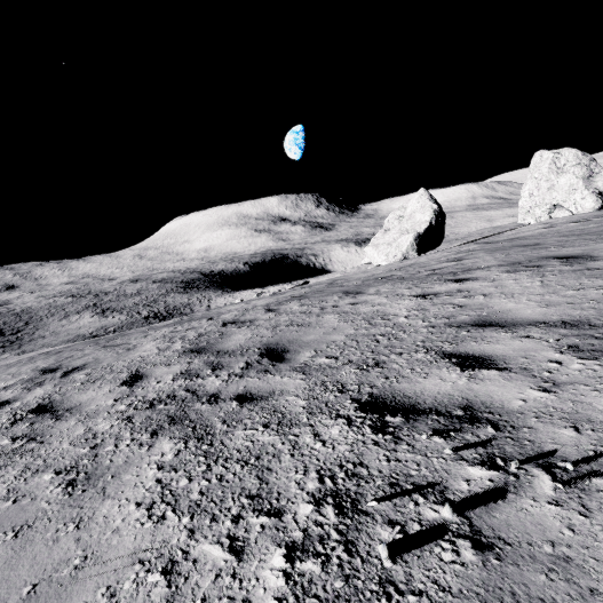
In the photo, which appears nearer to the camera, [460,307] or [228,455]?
[228,455]

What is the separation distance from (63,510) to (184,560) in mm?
1076

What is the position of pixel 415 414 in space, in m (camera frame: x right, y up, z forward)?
(0.77, -0.77, 2.51)

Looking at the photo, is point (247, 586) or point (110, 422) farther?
point (110, 422)

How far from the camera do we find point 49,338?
2259 inches

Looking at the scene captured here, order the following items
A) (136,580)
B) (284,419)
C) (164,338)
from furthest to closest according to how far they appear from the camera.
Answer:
(164,338) > (284,419) > (136,580)

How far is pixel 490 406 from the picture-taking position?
95.5 inches

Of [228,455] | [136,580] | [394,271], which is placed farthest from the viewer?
[394,271]

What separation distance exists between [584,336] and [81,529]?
4008mm

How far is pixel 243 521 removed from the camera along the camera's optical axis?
1818mm

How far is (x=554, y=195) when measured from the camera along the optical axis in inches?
1111

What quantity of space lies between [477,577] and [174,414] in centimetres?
273

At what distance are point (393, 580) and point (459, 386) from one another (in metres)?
1.72

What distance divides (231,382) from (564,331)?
3309mm

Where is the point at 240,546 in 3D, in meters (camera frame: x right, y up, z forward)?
(-0.27, -1.10, 1.66)

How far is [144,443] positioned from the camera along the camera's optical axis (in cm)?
290

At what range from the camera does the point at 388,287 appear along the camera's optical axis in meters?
7.97

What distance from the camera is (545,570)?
4.25 feet

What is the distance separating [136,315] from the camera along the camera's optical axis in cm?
6857

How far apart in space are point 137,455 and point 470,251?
1265 cm

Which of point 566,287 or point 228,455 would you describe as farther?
point 566,287

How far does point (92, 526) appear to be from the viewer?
200 cm

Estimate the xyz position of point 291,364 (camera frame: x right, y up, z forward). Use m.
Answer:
(-0.12, -0.72, 4.17)
